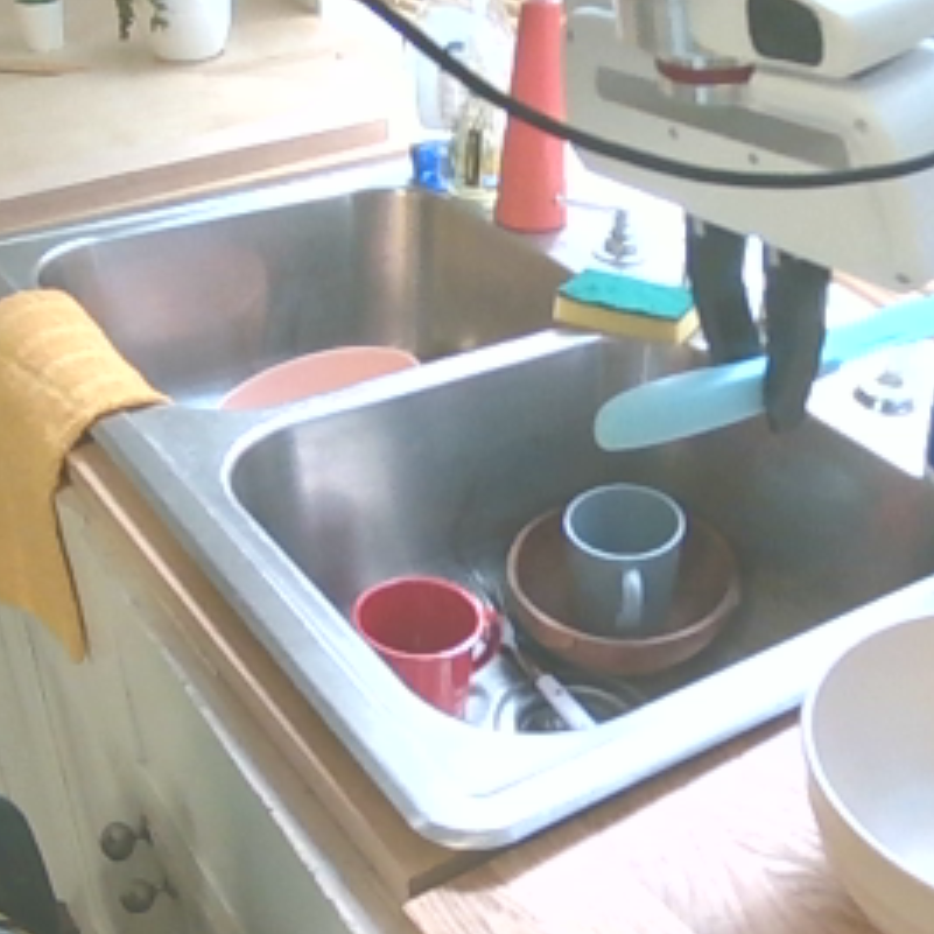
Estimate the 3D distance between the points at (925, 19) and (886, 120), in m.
0.032
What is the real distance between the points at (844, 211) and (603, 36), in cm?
13.5
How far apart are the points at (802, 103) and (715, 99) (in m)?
0.050
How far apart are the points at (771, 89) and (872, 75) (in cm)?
4.9
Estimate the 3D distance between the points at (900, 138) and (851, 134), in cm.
2.8
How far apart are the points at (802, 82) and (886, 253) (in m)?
0.064
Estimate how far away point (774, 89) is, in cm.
46.8
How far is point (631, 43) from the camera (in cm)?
52.8
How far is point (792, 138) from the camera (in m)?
0.482
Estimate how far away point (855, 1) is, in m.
0.415
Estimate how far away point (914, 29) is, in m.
0.423
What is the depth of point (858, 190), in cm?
46.3
